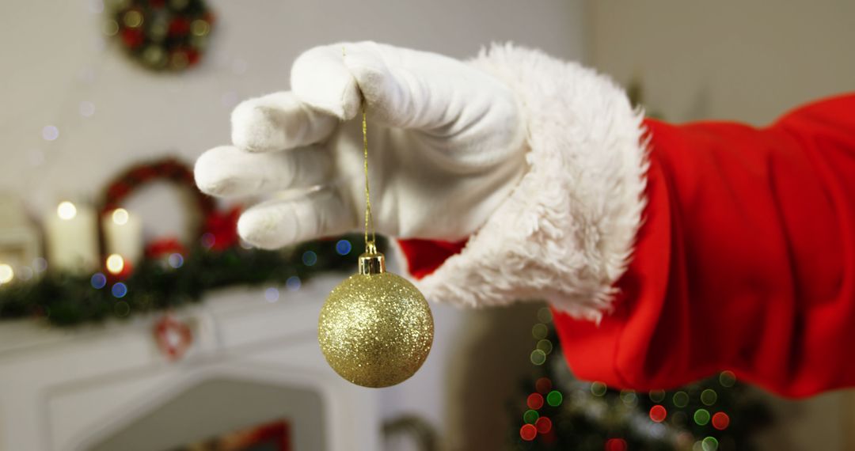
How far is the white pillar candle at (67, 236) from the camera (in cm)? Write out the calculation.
Edge pixels: (69, 201), (69, 270)
True size: about 17.9 cm
Size in pixels = 270 - 201 = 69 px
Focal length: about 610 px
Distance = focal length * true size / size in pixels = 610 * 17.9 / 69 = 158.2 cm
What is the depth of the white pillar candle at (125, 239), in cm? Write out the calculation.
Edge pixels: (125, 208), (125, 262)
True size: about 14.5 cm
Size in pixels = 262 - 208 = 54 px
Distance = focal length * true size / size in pixels = 610 * 14.5 / 54 = 163.8 cm
